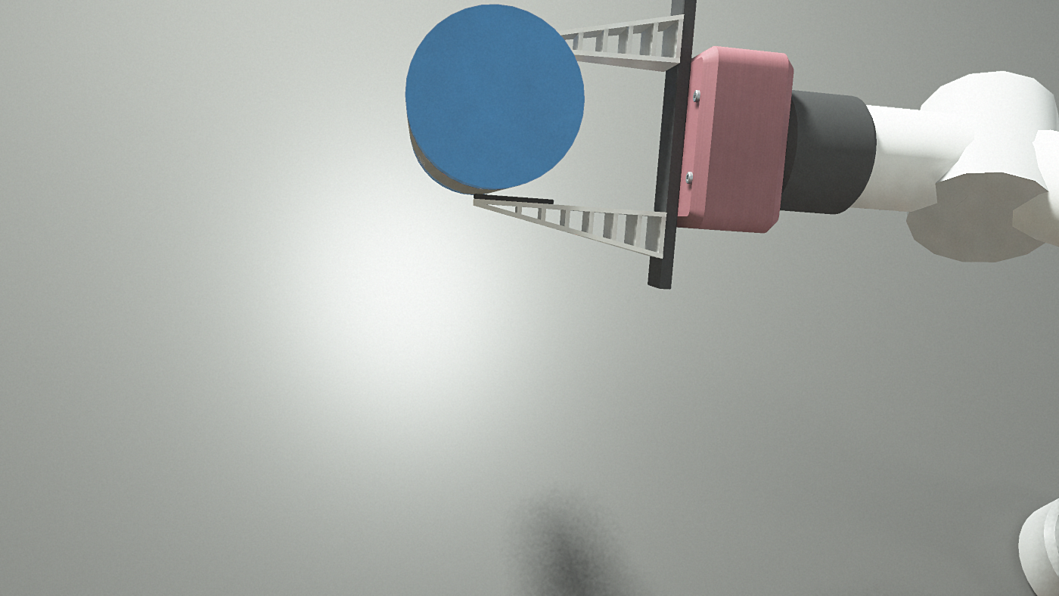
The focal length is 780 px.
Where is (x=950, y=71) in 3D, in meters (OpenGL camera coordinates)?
(0.391, 0.211, -0.726)

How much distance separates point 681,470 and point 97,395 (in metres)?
0.395

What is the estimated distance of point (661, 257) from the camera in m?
0.344

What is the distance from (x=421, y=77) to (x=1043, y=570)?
0.461 metres

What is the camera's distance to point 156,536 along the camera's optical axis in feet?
1.573

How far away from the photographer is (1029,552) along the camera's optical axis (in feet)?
1.554

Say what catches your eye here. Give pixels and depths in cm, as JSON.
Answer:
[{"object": "bottle", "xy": [492, 99], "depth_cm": 25.7}]

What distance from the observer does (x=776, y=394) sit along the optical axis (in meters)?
0.543

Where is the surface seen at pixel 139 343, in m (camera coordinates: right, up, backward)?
(-0.275, -0.032, -0.550)

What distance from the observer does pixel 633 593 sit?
18.48 inches

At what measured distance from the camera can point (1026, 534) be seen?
482 mm

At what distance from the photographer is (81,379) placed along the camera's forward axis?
534 mm

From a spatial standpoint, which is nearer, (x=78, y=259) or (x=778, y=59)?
(x=778, y=59)

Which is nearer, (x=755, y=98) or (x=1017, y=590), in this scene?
(x=755, y=98)

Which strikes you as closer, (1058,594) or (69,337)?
(1058,594)

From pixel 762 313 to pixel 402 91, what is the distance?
363mm

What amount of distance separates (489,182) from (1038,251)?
21.50 inches

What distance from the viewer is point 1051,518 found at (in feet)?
1.532
